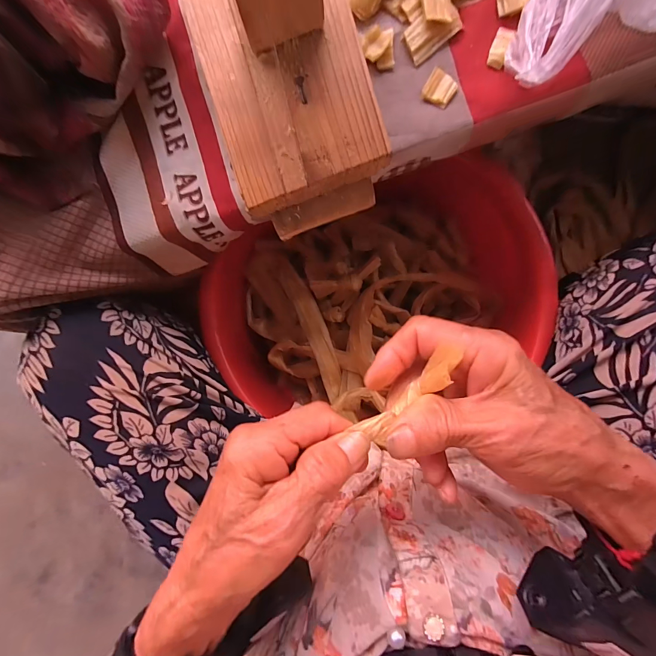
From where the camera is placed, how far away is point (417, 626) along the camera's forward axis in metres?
0.18

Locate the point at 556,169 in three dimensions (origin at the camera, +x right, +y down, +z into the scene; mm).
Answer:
(362, -251, 560)

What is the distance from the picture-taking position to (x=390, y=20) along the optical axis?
0.761 ft

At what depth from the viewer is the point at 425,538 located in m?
0.22

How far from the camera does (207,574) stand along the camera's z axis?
0.482 ft

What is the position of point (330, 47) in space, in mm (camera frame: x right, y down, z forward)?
(1, -154, 194)

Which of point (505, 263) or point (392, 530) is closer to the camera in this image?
point (392, 530)

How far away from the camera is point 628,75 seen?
0.23 metres

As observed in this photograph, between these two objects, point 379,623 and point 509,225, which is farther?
point 509,225

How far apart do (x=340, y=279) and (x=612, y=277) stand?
0.23 metres

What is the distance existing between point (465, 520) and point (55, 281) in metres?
0.32

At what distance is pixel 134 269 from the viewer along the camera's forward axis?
0.26 m

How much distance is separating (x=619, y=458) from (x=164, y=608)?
20.9 cm

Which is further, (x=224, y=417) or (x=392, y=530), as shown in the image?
(x=224, y=417)

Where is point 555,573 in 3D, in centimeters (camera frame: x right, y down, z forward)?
(11.1, 11.9, 17.2)

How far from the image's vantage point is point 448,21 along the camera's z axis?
223mm

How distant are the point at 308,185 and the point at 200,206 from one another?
0.287 ft

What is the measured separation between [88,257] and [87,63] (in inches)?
4.46

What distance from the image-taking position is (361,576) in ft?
0.69

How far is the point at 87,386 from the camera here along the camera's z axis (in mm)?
238

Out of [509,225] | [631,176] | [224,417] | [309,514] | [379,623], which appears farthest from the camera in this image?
[631,176]

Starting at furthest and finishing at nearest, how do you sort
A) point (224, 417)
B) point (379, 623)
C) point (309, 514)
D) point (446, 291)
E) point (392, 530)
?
point (446, 291), point (224, 417), point (392, 530), point (379, 623), point (309, 514)

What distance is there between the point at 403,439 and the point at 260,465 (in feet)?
0.21
